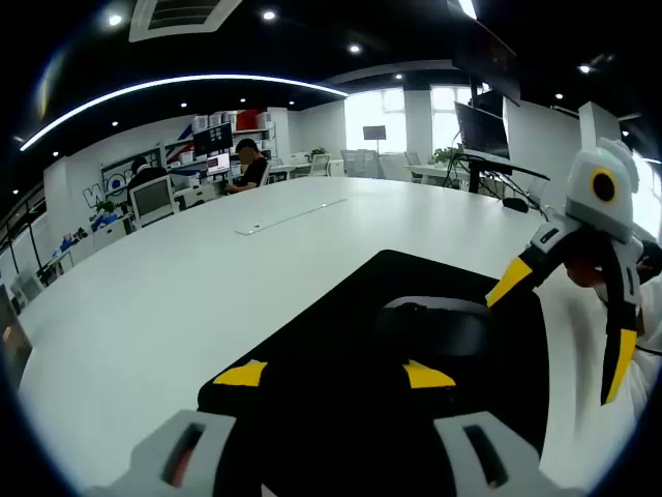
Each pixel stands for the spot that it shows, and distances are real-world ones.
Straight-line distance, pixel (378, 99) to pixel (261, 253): 5.52 m.
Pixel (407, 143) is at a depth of 4.17 m.
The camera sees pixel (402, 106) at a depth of 3.83 m.
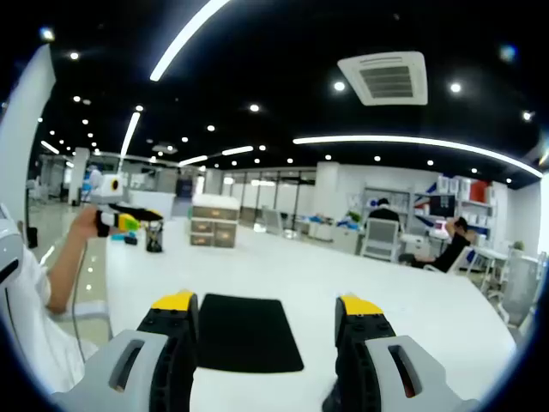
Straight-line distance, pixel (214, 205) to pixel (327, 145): 4.53 m.
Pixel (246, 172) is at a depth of 6.39 m.
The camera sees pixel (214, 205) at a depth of 0.83 m.
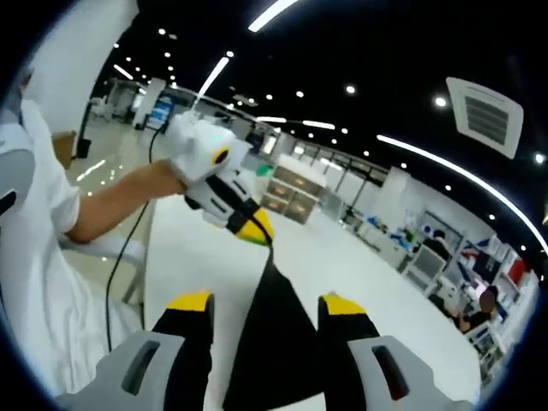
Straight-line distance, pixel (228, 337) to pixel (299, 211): 0.64 m.
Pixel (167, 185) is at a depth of 0.22 m.
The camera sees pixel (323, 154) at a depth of 6.17 m.
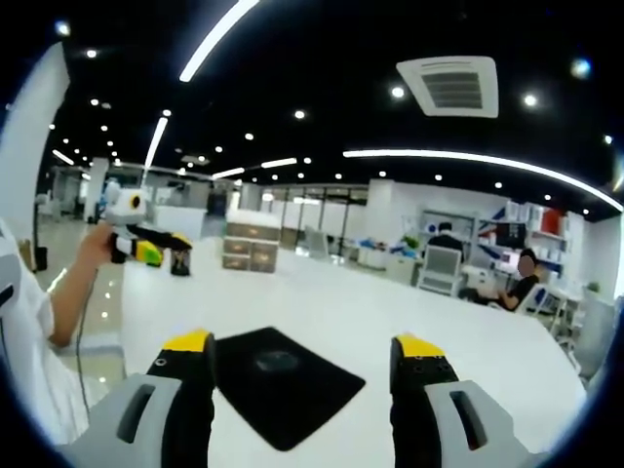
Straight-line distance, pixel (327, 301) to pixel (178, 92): 3.72 m.
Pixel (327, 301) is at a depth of 0.66 m.
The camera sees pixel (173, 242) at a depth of 0.32 m.
